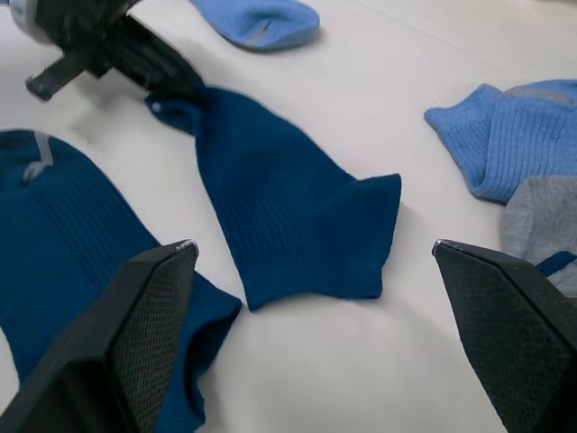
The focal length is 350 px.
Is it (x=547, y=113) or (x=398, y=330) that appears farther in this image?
(x=547, y=113)

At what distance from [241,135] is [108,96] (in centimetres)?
11.3

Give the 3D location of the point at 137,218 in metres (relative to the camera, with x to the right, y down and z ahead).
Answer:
(-0.081, 0.002, 0.191)

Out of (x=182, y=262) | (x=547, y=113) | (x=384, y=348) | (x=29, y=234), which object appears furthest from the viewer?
(x=547, y=113)

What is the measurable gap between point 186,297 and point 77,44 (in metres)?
0.20

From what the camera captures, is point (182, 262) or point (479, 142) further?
point (479, 142)

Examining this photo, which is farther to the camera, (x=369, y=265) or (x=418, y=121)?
(x=418, y=121)

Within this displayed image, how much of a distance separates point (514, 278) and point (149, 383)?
7.6 centimetres

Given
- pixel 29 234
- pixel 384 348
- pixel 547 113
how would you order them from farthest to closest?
pixel 547 113 > pixel 29 234 > pixel 384 348

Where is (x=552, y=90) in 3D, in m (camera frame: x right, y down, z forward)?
(0.179, -0.084, 0.233)

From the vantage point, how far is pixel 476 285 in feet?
0.27

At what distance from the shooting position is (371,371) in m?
0.15

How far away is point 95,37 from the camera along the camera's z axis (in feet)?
0.69

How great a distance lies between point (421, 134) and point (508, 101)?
64mm

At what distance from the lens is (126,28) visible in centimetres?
21.7

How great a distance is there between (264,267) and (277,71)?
0.16m

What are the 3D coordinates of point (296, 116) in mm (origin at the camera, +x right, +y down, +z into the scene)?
(6, -67, 241)

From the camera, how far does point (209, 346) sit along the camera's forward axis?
154 mm

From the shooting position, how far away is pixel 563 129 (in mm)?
213

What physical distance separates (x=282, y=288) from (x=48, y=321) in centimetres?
10.9

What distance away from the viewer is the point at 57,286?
16.9cm

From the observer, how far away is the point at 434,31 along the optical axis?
0.999ft

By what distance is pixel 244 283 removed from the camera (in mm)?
172
